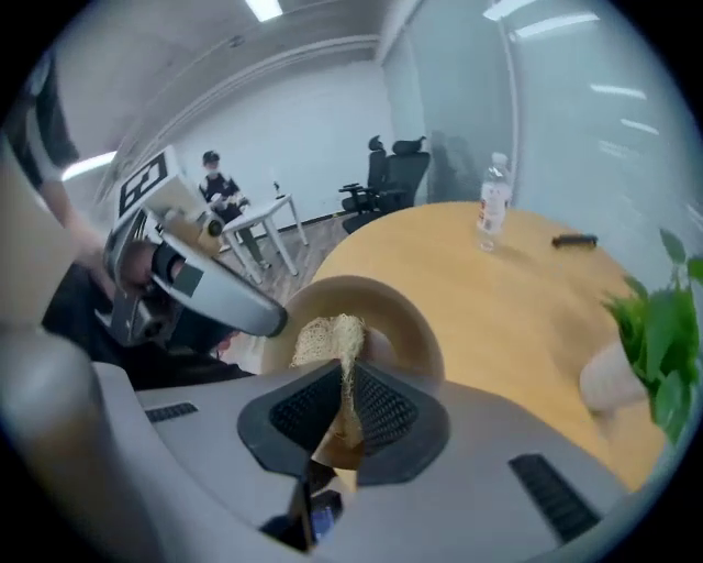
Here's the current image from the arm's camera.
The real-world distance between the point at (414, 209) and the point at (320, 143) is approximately 2.62 m.
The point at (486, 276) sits 0.29 m from the camera.
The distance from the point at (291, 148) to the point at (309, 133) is 0.39 m.
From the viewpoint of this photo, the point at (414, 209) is 0.66 m away.
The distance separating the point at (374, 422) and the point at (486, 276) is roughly 0.35 m.
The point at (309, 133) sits 2.14 m from the camera.
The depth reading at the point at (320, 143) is 2.25 m.
